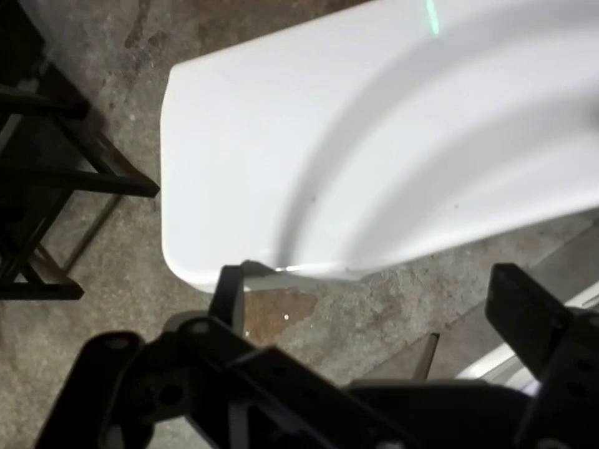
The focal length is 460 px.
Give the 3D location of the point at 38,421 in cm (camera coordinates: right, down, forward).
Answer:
(-85.0, 64.3, 145.6)

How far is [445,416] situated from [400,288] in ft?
3.20

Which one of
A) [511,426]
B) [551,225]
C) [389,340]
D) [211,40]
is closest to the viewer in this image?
[511,426]

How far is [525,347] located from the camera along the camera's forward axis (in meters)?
0.14

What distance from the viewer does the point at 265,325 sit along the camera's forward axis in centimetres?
115.5

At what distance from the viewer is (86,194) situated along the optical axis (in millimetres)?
1368

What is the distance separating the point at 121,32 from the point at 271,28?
0.48 m

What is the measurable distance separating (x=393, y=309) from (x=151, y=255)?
683 millimetres

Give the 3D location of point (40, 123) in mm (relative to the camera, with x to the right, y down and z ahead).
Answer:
(-821, -319, 1422)

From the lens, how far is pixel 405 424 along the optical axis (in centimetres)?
8.5

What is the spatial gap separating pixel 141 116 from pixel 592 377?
134.5 centimetres

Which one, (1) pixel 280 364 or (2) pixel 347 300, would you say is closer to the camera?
(1) pixel 280 364

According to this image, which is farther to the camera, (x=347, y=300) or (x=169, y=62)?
(x=169, y=62)

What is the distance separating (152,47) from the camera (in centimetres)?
127.6

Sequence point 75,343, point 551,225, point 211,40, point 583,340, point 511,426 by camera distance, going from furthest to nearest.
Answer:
point 75,343 → point 211,40 → point 551,225 → point 583,340 → point 511,426

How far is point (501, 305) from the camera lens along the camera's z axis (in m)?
0.15

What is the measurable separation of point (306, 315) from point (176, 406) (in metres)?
1.02

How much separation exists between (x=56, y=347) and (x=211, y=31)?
1070 mm

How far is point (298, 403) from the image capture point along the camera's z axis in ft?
0.27

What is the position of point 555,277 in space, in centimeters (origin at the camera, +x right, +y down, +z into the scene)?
(42.3, 8.7, 77.3)

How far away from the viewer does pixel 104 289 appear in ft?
4.41

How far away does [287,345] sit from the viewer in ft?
3.73

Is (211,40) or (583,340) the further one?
(211,40)
